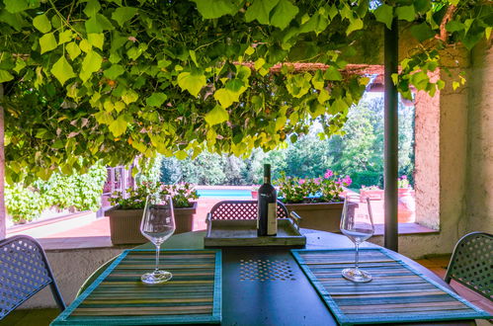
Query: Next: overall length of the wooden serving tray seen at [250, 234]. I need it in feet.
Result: 1.3
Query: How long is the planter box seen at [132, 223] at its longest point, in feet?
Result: 1.7
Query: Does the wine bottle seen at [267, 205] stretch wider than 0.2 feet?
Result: Yep
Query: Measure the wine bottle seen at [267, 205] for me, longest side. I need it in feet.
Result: 0.9
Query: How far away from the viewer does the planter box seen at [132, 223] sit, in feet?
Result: 8.5
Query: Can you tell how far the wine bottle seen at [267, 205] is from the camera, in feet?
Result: 5.3
